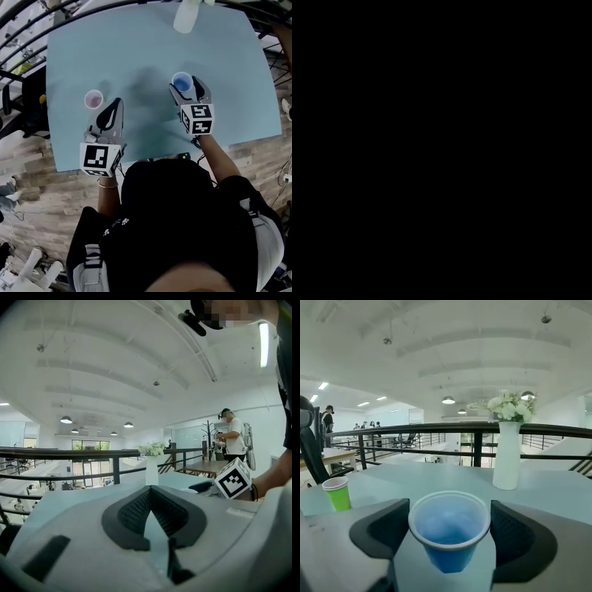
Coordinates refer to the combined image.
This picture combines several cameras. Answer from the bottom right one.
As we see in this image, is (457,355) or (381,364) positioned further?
(457,355)

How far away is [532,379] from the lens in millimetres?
3560

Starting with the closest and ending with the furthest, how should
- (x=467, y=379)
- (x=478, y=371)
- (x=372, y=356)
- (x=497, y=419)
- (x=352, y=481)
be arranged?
(x=497, y=419)
(x=352, y=481)
(x=372, y=356)
(x=478, y=371)
(x=467, y=379)

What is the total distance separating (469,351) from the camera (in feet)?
9.688

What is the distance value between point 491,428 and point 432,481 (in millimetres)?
537

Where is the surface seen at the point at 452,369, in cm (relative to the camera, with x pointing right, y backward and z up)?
(26.3, -403.6, 314.0)

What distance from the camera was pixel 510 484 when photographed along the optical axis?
348 mm

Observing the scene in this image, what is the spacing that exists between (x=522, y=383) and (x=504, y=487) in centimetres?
567.1

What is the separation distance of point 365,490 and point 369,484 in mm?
51

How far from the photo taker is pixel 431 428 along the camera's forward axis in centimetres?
85.6

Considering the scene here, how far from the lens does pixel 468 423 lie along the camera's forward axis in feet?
2.553

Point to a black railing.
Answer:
(436, 436)

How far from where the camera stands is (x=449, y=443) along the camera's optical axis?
24.993 ft

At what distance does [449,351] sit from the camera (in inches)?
119.26

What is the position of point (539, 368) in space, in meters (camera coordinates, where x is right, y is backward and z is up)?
(3.397, -2.818, 2.911)

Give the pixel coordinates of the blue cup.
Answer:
(449, 528)

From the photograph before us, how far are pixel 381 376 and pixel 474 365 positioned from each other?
130.30 inches

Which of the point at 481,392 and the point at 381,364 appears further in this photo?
the point at 481,392

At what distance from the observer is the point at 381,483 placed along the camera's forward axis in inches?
16.79
